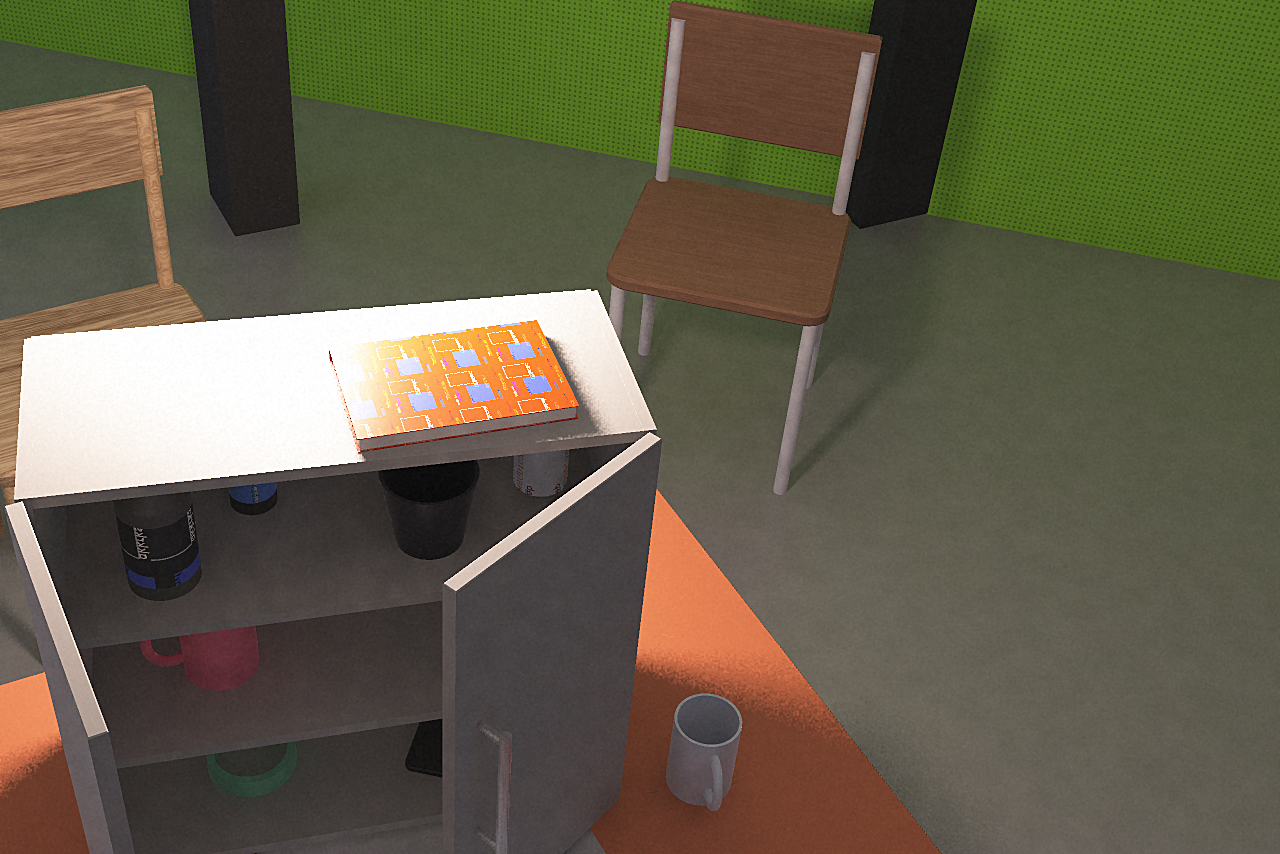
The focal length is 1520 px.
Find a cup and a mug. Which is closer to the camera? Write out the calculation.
Cup: pixel (430, 520), depth ≈ 135.0 cm
Mug: pixel (699, 762), depth ≈ 157.7 cm
Compare the depths: 135.0 < 157.7
Answer: cup
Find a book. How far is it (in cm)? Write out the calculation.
Pixel: (450, 385)
Endpoints: (342, 400), (559, 366)
Size in pixels = √((559 − 342)² + (400 − 366)²) = 220 px
Actual size ≈ 19.1 cm
Depth = focal length × actual size / size in pixels = 1520 × 19.1 / 220 = 132.0 cm
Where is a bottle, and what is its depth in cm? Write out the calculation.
Pixel: (159, 545)
Endpoints: (122, 552), (197, 542)
Size in pixels = √((197 − 122)² + (552 − 542)²) = 76 px
Actual size ≈ 6.2 cm
Depth = focal length × actual size / size in pixels = 1520 × 6.2 / 76 = 124.0 cm
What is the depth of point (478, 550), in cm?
140.9
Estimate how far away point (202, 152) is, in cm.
404.3
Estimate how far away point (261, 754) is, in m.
1.61
